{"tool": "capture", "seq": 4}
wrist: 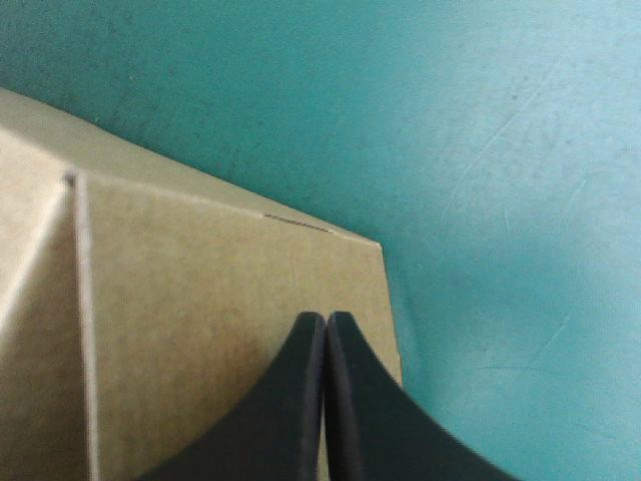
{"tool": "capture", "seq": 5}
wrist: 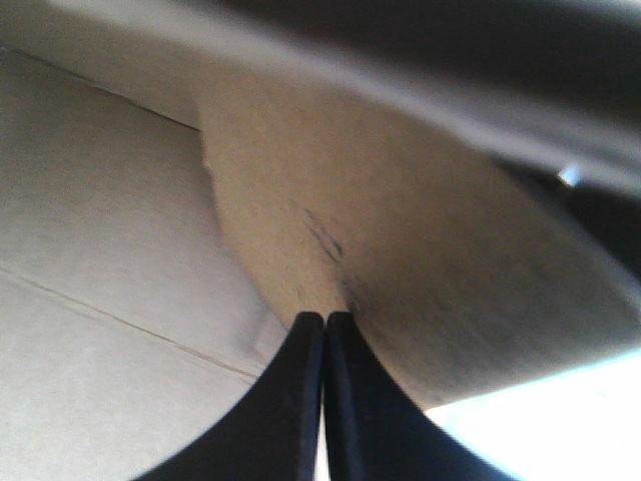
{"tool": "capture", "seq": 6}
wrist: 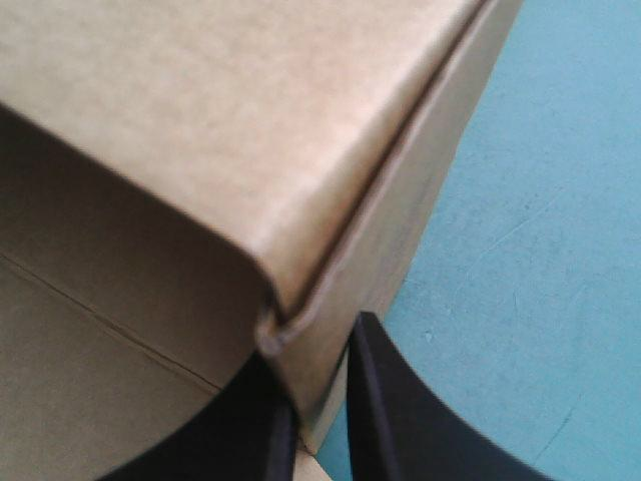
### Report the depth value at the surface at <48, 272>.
About 24.6 centimeters.

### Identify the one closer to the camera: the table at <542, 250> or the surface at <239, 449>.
The surface at <239, 449>.

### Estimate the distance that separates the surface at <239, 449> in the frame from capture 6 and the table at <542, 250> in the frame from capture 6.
About 23.0 centimeters.

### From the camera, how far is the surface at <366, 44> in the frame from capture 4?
About 26.1 centimeters.

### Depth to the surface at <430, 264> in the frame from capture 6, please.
About 25.4 centimeters.

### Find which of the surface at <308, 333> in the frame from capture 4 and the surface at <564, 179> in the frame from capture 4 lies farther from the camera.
The surface at <564, 179> in the frame from capture 4.

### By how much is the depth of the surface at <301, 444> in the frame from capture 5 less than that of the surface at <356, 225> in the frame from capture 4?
19.7 centimeters.

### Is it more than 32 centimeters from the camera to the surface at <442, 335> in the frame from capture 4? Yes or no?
No.

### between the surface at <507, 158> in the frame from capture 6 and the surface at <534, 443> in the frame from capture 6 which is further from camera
The surface at <507, 158> in the frame from capture 6.

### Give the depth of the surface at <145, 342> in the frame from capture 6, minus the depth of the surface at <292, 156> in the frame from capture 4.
-4.2 centimeters.

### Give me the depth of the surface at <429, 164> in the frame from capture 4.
About 24.9 centimeters.

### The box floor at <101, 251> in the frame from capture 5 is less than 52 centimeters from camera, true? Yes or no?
Yes.

